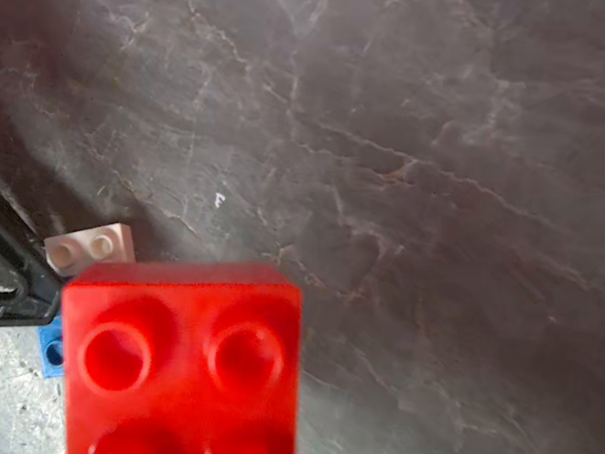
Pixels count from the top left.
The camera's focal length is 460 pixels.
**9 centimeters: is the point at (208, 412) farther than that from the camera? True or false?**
False

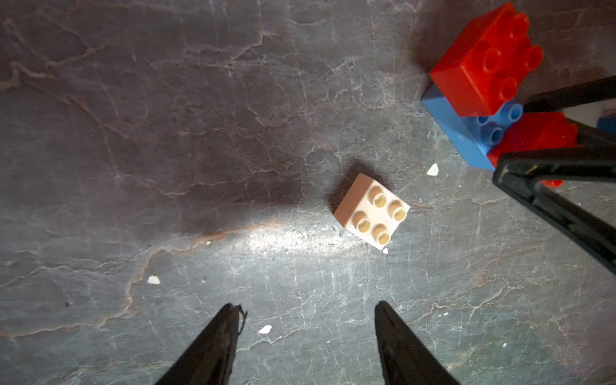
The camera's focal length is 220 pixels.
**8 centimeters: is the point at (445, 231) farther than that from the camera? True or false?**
True

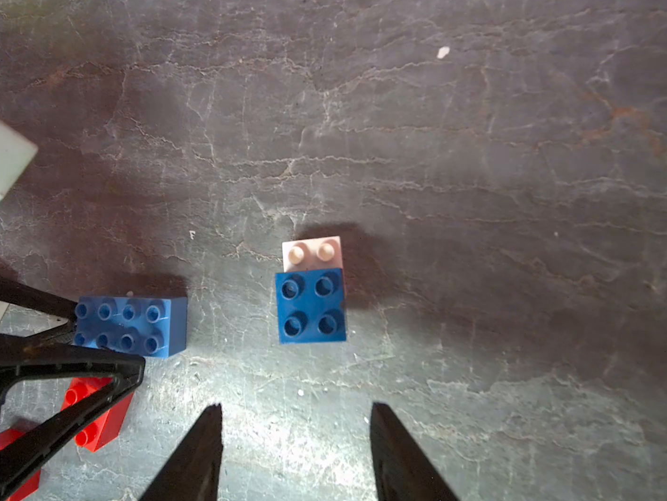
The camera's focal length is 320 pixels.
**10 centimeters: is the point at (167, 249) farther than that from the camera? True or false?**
True

